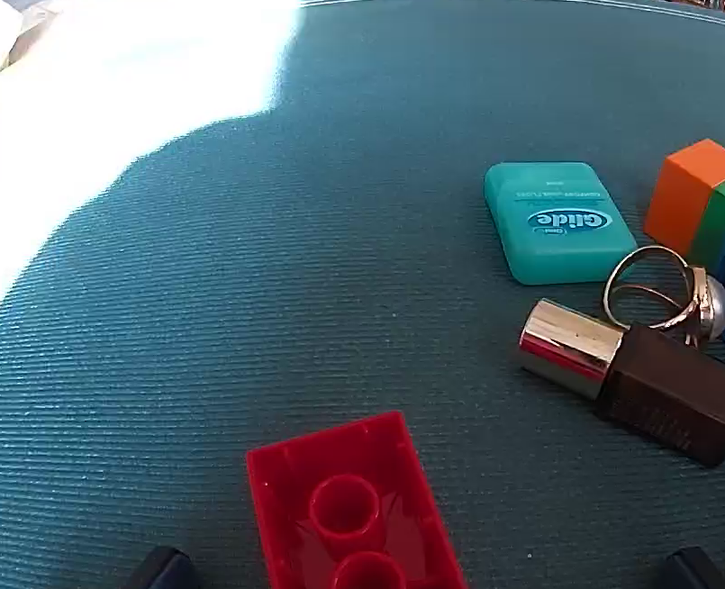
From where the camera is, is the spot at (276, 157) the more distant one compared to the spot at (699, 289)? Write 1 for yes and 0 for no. 1
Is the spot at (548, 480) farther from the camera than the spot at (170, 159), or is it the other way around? spot at (170, 159)
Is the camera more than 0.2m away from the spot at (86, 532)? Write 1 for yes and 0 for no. 0
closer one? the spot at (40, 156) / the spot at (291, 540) spot at (291, 540)
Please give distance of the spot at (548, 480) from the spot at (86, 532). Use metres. 0.108
